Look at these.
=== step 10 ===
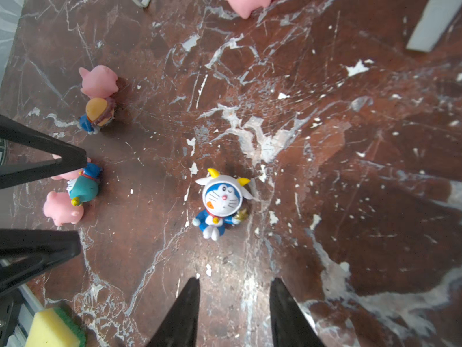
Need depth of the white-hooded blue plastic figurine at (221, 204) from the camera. 13.5 cm
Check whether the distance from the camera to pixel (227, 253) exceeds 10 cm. yes
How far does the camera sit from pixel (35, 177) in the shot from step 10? 14.6 cm
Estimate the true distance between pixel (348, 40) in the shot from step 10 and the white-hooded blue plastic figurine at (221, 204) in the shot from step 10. 13.8 cm
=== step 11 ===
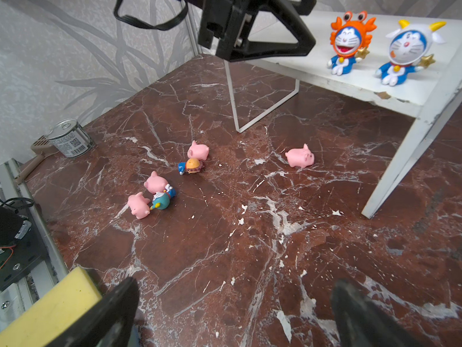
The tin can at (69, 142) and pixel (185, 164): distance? 32.3 cm
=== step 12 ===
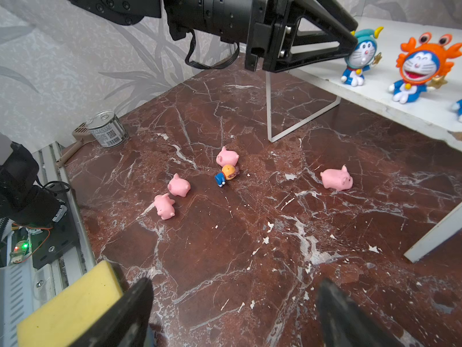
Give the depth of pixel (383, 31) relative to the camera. 29.3 cm
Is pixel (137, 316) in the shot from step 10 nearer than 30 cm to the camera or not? yes
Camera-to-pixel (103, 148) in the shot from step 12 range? 53.3 cm
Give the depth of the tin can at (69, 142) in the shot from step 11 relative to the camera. 47.6 cm
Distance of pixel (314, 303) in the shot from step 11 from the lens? 22.7 cm
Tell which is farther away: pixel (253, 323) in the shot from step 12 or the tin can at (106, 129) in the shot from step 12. the tin can at (106, 129) in the shot from step 12
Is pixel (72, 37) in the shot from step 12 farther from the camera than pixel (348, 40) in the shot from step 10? yes
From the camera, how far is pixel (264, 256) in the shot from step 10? 14.2 cm
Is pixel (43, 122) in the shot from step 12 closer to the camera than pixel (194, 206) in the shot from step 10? no
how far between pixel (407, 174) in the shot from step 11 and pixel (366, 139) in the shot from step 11 8.9 cm
